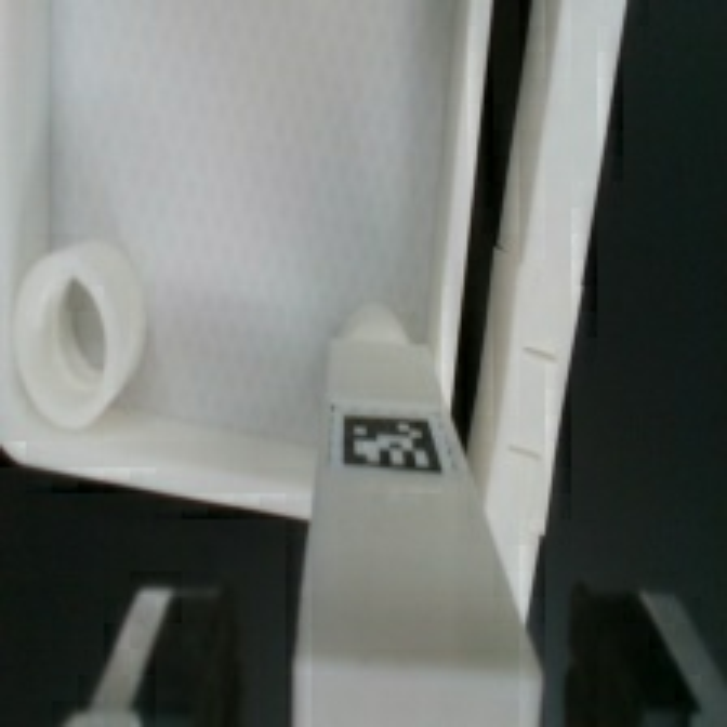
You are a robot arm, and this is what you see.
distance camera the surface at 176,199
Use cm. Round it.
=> The depth is 19 cm.
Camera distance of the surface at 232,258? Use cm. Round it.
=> Approximately 19 cm.
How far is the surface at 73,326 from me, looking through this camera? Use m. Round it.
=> Maybe 0.19 m.
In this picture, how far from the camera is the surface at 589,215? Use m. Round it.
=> It's roughly 0.16 m from the lens.
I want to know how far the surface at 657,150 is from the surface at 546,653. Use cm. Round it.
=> My estimate is 12 cm.
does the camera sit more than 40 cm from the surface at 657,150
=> No.
